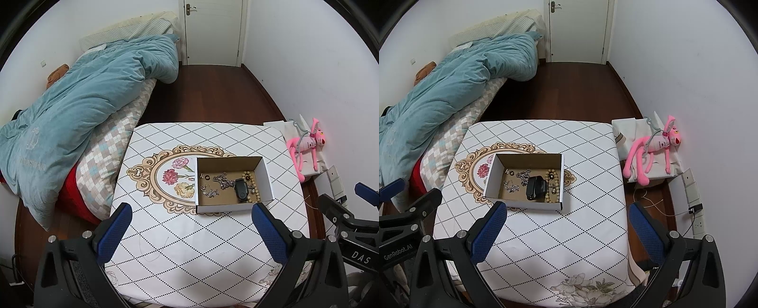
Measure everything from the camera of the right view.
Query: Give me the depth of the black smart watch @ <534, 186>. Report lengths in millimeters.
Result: 325 mm
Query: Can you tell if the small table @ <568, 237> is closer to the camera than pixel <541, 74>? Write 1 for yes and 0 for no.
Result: 1
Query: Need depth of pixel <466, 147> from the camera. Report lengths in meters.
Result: 0.448 m
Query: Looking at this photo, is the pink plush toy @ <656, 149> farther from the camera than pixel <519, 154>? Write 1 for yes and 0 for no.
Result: 1
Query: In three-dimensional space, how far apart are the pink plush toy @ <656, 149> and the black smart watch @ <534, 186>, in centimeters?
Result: 71.9 cm
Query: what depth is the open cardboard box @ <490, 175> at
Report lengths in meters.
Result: 0.320 m
